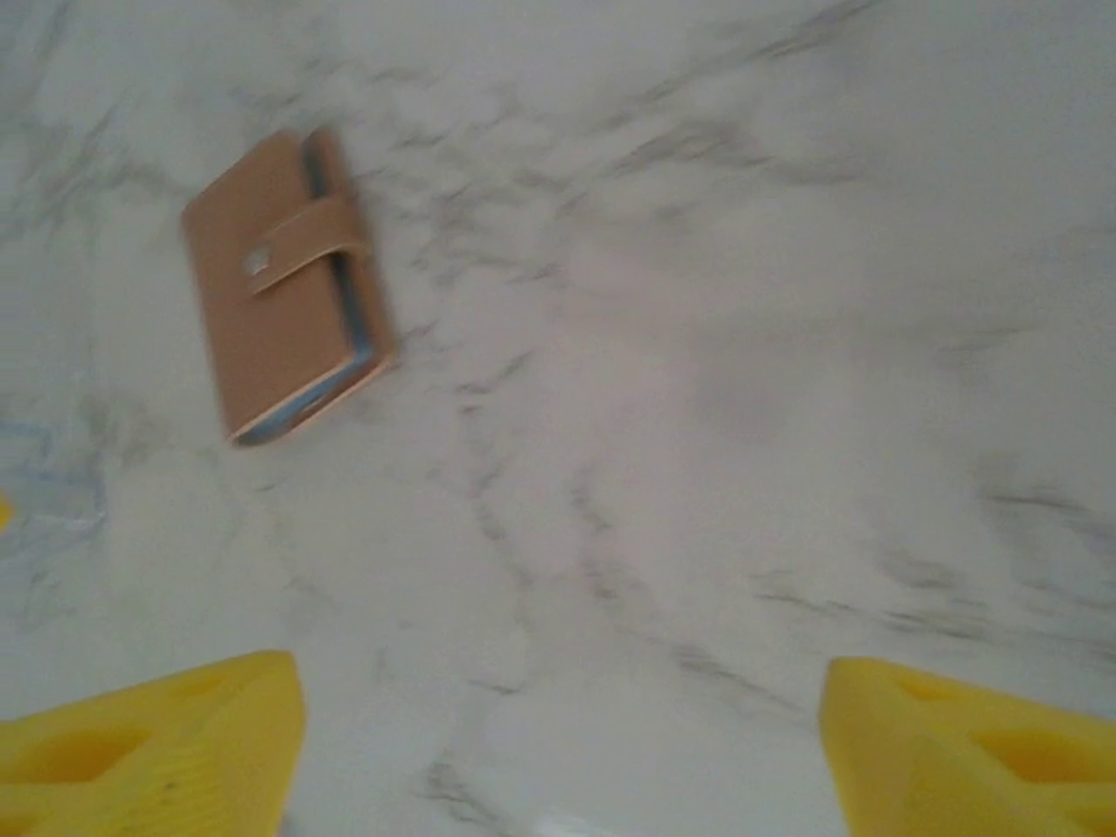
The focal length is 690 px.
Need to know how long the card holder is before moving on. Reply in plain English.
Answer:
It comes to about 10.9 cm.
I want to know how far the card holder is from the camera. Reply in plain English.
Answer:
24.3 cm.
